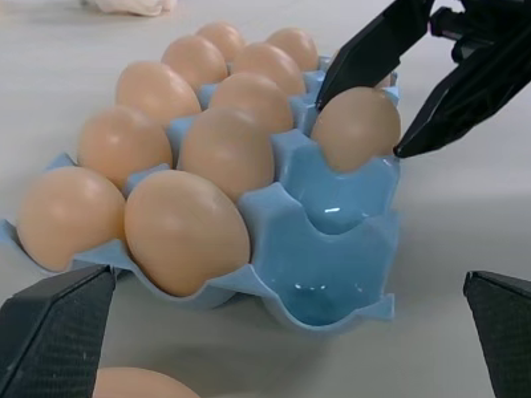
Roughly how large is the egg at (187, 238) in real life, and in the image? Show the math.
Actual size ~ 4.2 cm
Endpoints: (152, 174), (210, 278)
Size in pixels = sqrt((210 - 152)**2 + (278 - 174)**2) = 119 px
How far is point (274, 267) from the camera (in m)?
0.193
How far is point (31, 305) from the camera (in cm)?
7.5
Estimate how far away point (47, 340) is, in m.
0.071
